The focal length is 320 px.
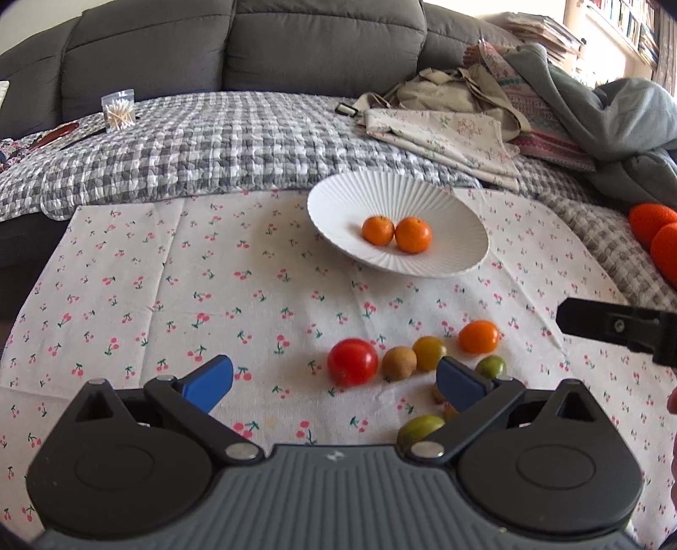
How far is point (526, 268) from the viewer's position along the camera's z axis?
369mm

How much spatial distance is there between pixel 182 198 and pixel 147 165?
0.08 m

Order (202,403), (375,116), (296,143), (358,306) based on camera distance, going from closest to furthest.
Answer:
1. (202,403)
2. (358,306)
3. (296,143)
4. (375,116)

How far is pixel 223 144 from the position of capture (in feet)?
1.34

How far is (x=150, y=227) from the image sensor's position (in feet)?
1.13

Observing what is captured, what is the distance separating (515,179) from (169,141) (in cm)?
59.8

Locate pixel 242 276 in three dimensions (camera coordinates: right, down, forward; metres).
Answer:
(-0.091, -0.007, 0.303)

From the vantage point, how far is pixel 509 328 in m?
0.29

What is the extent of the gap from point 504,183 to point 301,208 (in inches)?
14.55

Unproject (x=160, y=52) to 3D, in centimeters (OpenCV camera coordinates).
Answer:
(-49.9, -66.3, 61.3)

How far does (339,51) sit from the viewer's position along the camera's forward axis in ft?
2.33

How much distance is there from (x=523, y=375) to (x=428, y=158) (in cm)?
38.6

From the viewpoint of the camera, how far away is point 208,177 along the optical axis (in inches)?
15.41

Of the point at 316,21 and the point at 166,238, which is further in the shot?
the point at 316,21

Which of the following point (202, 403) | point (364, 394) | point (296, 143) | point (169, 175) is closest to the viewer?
point (202, 403)

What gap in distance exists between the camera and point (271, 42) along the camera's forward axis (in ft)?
2.23

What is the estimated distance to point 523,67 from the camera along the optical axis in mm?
541

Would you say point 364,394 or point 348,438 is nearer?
point 348,438

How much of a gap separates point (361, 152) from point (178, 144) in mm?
280

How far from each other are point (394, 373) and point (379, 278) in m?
0.12

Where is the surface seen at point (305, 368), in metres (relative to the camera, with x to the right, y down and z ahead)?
(-0.023, 0.065, 0.238)

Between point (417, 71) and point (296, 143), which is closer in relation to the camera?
point (296, 143)

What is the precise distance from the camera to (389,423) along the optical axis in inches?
8.26
